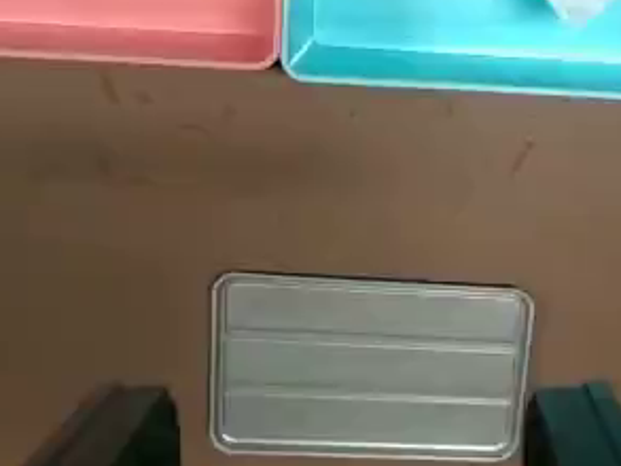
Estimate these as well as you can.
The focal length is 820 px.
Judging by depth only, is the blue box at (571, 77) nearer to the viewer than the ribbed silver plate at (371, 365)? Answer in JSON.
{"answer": true}

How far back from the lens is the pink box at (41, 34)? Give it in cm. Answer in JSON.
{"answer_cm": 53.0}

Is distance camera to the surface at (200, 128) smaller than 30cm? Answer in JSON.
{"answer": false}

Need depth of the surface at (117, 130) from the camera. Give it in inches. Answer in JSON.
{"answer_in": 23.2}

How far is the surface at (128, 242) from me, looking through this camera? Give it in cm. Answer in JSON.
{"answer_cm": 61.5}

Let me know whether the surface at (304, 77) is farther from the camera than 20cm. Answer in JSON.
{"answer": true}

